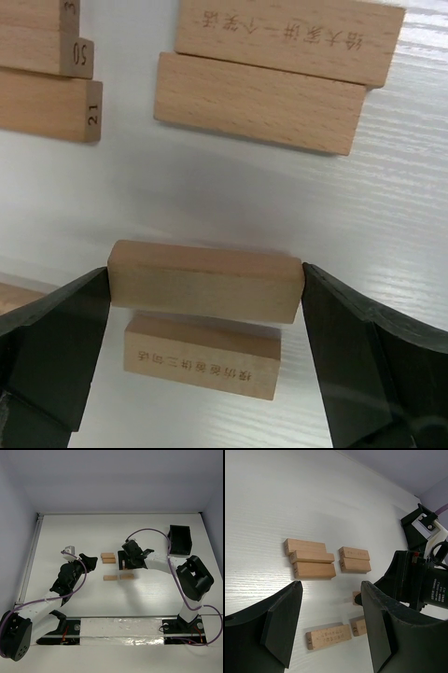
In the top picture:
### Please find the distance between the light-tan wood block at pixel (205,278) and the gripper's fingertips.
Around 1.0 cm.

